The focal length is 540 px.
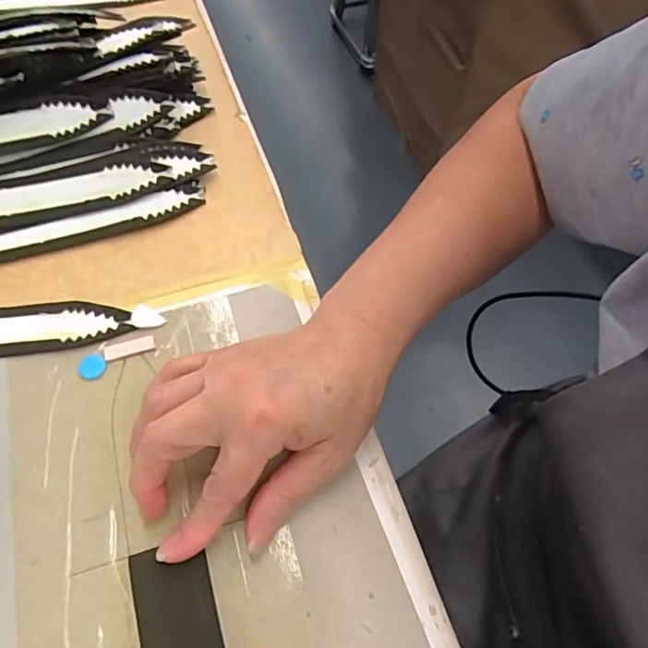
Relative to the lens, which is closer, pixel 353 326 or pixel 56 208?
pixel 353 326

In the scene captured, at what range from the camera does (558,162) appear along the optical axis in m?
0.315

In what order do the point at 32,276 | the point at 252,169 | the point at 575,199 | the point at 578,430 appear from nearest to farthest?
the point at 578,430 → the point at 575,199 → the point at 32,276 → the point at 252,169

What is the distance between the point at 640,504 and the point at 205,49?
478 mm

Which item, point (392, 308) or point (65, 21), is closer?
point (392, 308)

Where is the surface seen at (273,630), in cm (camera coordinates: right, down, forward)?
(-2.4, 14.5, 25.6)

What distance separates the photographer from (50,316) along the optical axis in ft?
1.105

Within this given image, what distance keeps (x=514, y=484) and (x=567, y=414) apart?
170 mm

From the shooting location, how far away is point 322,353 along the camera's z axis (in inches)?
11.02

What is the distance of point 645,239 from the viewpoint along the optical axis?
0.274m

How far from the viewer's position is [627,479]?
0.247 m

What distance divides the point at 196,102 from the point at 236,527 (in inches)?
13.35

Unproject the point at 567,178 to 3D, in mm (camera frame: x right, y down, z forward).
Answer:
(140, -84, 311)

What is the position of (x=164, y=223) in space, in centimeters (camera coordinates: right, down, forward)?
(-11.3, -7.1, 38.0)

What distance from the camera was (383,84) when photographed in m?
1.642

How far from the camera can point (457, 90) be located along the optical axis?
1.319 meters

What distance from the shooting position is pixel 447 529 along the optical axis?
44.5cm

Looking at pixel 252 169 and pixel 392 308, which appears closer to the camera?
pixel 392 308

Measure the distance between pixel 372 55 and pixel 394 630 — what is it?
1.778 meters

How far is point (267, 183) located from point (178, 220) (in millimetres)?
73

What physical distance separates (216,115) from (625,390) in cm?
36.6

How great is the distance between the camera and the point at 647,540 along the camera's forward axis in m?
0.238

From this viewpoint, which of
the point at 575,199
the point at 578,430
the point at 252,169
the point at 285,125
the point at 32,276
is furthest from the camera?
the point at 285,125
